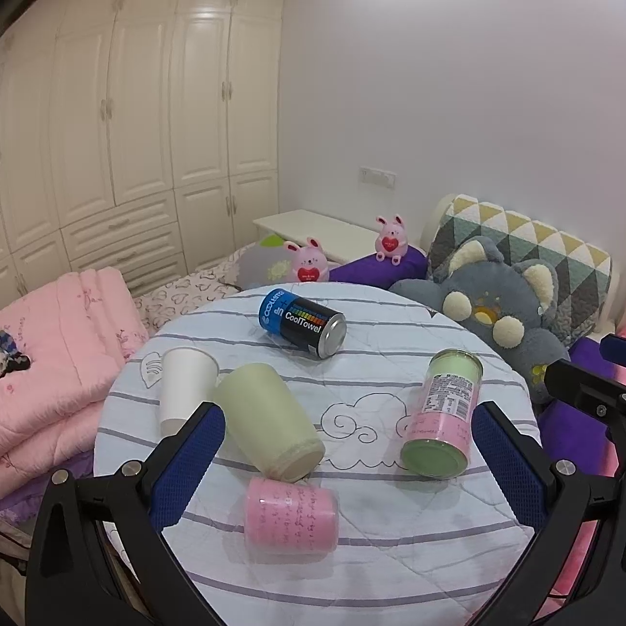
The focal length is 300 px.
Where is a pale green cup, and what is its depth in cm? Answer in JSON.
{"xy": [268, 421], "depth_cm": 24.0}
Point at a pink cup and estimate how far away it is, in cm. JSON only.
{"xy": [292, 520], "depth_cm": 17.4}
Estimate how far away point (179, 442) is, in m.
0.078
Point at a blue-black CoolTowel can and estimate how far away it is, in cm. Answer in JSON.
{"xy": [303, 322], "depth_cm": 37.7}
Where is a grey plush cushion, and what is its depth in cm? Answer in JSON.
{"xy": [493, 310], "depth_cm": 80.2}
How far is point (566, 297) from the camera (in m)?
0.752
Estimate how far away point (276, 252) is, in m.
1.291
